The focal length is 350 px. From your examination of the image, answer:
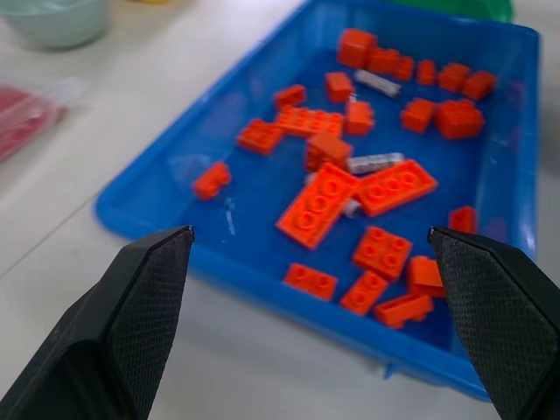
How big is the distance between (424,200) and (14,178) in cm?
34.0

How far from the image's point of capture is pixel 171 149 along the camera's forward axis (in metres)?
0.233

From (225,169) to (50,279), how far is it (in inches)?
5.68

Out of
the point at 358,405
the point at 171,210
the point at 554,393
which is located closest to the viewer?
the point at 554,393

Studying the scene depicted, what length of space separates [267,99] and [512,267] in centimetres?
29.2

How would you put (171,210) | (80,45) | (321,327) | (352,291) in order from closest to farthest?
(321,327), (352,291), (171,210), (80,45)

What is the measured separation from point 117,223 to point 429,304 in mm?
183

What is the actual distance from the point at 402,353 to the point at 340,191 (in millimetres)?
126

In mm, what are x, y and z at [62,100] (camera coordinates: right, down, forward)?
(-222, -116, 349)

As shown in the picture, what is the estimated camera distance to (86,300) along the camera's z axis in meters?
0.062

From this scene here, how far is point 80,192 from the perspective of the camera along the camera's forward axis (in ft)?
0.913

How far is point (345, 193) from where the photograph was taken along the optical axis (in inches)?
9.66

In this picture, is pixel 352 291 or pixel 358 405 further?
pixel 352 291

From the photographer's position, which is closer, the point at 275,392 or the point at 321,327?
the point at 321,327

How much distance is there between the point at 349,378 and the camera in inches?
7.46

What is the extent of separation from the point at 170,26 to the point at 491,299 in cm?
51.8

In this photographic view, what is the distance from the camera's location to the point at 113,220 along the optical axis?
19.1 cm

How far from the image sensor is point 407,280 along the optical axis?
0.221 metres

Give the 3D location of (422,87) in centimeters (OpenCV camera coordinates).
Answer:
(14.9, -13.0, 35.3)

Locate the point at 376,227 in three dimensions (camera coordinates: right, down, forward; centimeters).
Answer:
(7.1, 1.0, 25.0)

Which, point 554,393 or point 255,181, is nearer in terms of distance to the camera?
point 554,393

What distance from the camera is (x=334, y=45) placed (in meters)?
0.393

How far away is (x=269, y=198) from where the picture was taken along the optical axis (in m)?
0.269
